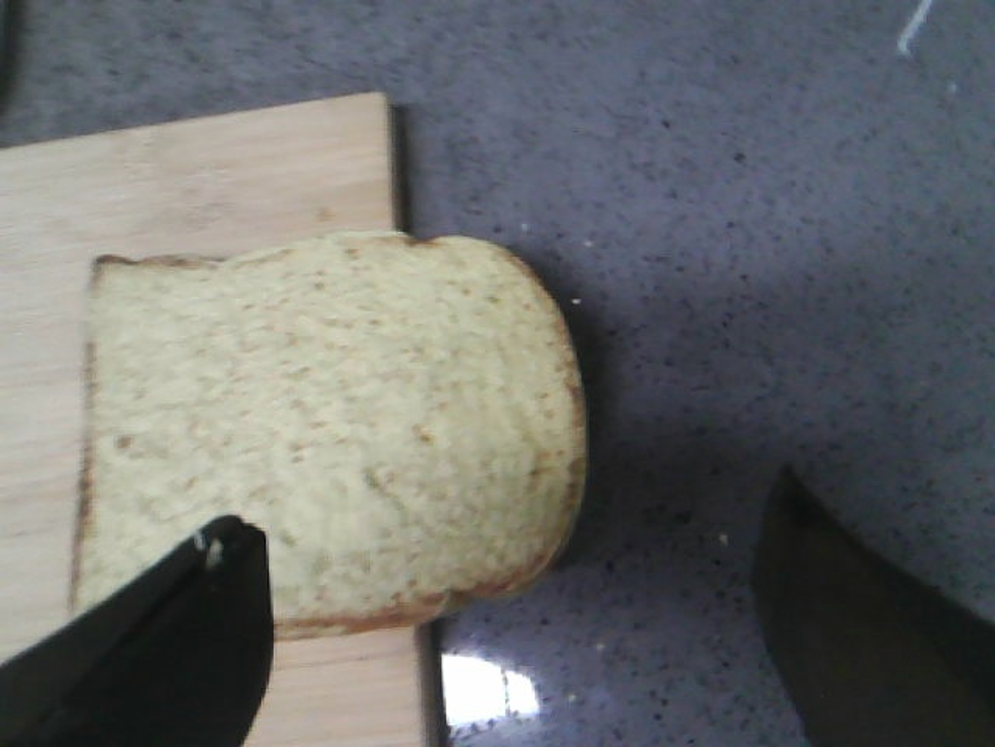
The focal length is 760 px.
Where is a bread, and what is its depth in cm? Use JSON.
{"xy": [364, 396], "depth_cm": 22.5}
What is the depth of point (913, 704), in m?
0.076
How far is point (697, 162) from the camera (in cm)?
26.4
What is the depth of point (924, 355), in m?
0.241
